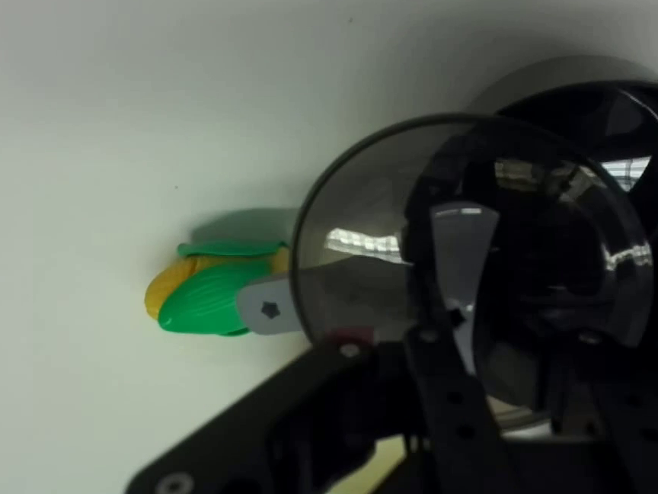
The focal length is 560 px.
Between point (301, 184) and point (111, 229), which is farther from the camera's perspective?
point (111, 229)

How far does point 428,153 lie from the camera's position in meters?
0.166

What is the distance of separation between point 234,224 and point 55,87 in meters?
0.104

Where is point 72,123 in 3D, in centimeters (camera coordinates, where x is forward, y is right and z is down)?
(27.2, -12.2, -5.9)

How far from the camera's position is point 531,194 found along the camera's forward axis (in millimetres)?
164

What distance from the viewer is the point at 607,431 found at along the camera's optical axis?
0.289ft

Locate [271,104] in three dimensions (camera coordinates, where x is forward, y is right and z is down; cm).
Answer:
(25.3, -2.6, -6.5)

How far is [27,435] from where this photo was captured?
36.0 cm

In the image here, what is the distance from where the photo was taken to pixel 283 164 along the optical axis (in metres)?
0.263

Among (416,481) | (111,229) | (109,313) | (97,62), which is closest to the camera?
(416,481)

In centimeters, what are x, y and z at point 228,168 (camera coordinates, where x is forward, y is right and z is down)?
(26.8, -4.8, -3.8)

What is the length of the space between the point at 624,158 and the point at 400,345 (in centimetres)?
14.6

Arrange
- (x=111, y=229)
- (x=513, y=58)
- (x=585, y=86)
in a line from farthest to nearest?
(x=111, y=229), (x=513, y=58), (x=585, y=86)

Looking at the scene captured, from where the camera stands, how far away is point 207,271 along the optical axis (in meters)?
0.252

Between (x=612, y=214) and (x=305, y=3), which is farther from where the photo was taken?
(x=305, y=3)

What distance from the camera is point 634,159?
8.64 inches

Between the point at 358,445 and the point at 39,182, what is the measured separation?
23.7 cm

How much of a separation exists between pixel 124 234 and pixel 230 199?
2.42 inches

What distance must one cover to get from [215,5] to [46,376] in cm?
23.6

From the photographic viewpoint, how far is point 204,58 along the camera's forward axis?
250 millimetres

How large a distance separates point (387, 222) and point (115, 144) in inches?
6.38

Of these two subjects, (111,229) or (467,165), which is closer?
(467,165)

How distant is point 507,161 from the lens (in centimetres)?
16.2
